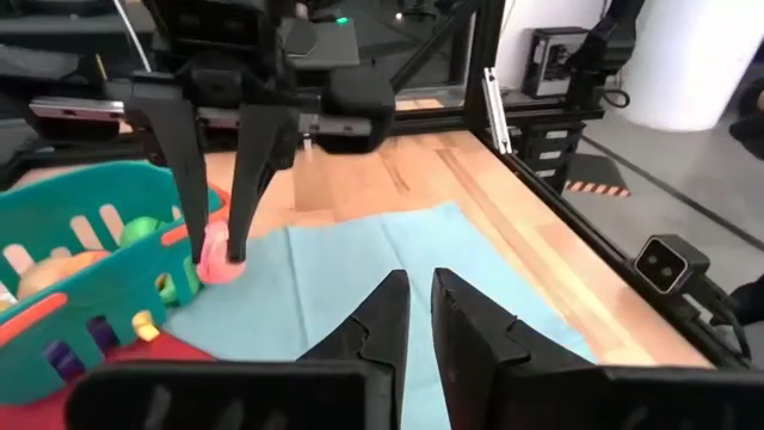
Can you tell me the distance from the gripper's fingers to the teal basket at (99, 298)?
around 0.266 m
